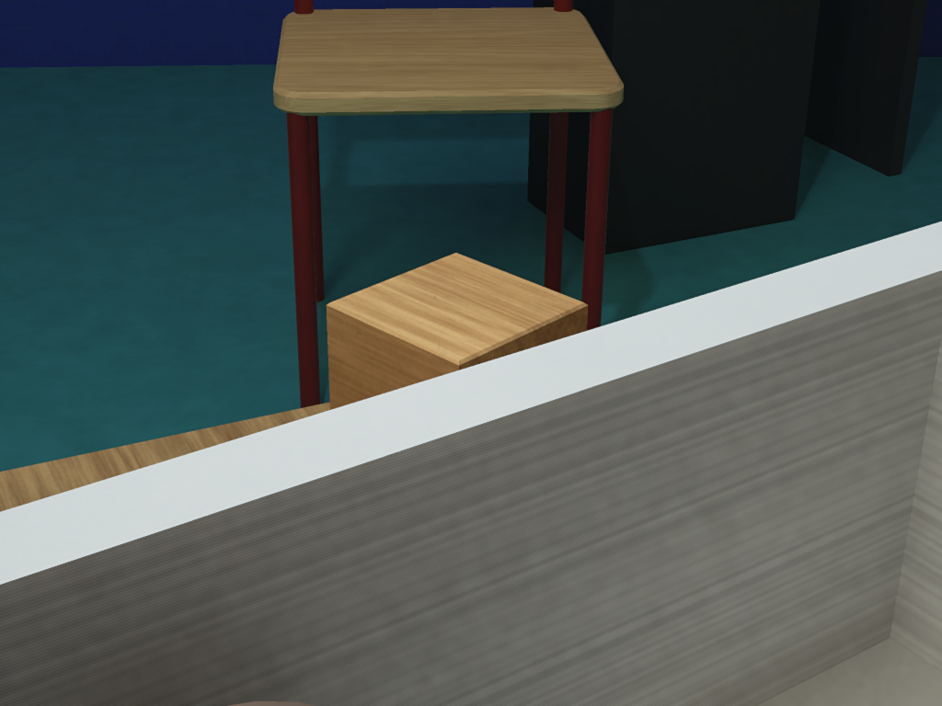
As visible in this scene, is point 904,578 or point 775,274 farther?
point 904,578

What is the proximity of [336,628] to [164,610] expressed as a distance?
0.03m

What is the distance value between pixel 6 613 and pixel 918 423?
15.0 centimetres

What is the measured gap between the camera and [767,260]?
252.5cm

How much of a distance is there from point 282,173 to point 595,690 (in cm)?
272.0

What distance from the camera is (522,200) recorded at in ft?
9.07

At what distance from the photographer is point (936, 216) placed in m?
2.71

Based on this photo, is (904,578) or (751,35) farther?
(751,35)

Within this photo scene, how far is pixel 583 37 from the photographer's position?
2053 millimetres

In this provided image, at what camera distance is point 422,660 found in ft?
0.64

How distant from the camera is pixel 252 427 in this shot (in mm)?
334

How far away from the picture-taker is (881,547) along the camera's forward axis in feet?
0.82

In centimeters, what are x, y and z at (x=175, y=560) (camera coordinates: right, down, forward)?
(-3.3, 2.3, 16.6)

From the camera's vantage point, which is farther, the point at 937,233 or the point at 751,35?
the point at 751,35

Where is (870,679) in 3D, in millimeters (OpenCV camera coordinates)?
(68, 56, 253)

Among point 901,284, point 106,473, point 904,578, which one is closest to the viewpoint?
point 901,284

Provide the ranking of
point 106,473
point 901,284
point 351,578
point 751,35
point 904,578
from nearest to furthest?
1. point 351,578
2. point 901,284
3. point 904,578
4. point 106,473
5. point 751,35

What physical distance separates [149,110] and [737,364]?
3.15 meters

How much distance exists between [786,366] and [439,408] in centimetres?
5.7

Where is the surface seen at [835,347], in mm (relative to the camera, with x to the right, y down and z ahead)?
(54, -1, 222)

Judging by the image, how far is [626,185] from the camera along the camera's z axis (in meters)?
2.50

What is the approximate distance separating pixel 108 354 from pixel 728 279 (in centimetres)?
100.3

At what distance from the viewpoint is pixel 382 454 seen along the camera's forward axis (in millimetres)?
179
